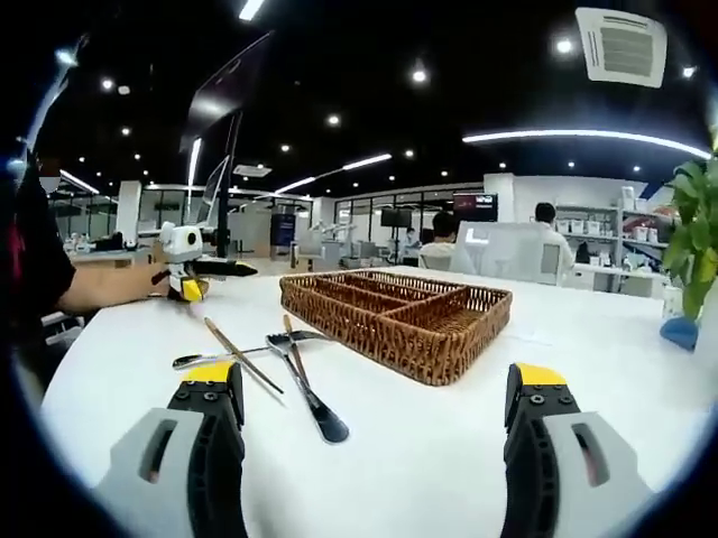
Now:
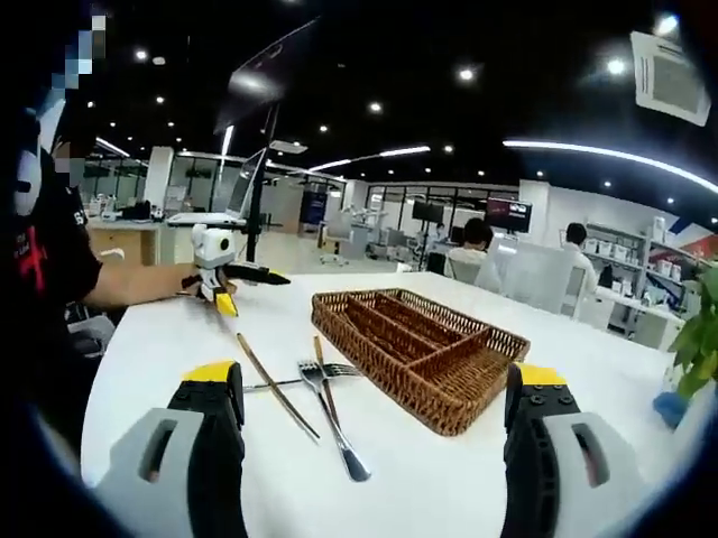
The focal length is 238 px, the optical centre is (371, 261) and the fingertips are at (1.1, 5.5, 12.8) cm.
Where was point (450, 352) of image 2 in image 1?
[426, 307]
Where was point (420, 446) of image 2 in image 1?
[404, 399]
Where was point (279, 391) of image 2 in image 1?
[245, 358]
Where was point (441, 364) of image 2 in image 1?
[419, 321]
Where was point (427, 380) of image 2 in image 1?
[403, 322]
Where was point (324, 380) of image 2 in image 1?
[292, 345]
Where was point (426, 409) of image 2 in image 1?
[408, 357]
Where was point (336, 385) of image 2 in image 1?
[305, 350]
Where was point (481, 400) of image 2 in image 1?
[469, 335]
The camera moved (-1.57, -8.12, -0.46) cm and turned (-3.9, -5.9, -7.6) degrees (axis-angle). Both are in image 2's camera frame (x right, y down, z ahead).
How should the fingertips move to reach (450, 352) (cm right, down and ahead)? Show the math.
Same point in image 1: (426, 307)
Lens distortion: too large to triangulate
Depth by eye: about 31.9 cm
Right of the camera: about 11.7 cm
Down from the camera: about 13.5 cm
From the fingertips = (right, down, depth) - fingertips = (11.7, 13.5, 31.9) - (1.1, 5.5, 12.8) = (10.6, 8.0, 19.1) cm
Between the fingers? no
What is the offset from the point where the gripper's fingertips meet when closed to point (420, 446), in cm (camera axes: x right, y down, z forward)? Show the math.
Same point in image 1: (404, 399)
Lens distortion: too large to triangulate
Depth by eye: about 18.7 cm
Right of the camera: about 5.0 cm
Down from the camera: about 19.3 cm
From the fingertips = (right, down, depth) - fingertips = (5.0, 19.3, 18.7) - (1.1, 5.5, 12.8) = (3.9, 13.8, 5.9) cm
Between the fingers? no
